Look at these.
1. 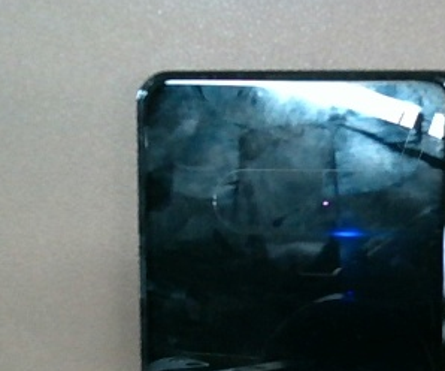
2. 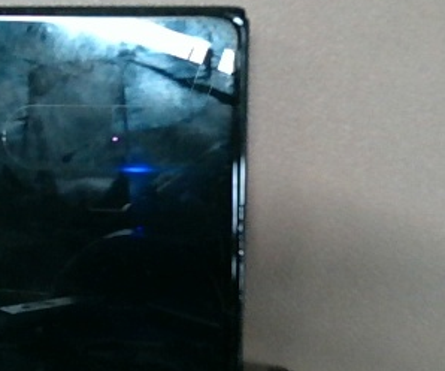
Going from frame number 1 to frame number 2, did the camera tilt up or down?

Down

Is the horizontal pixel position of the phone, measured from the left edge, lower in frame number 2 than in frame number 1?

Yes

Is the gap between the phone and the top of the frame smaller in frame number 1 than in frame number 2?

No

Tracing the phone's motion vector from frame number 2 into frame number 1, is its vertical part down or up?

Down

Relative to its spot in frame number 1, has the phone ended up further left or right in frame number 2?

Left

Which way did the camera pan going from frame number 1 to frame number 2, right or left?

Right

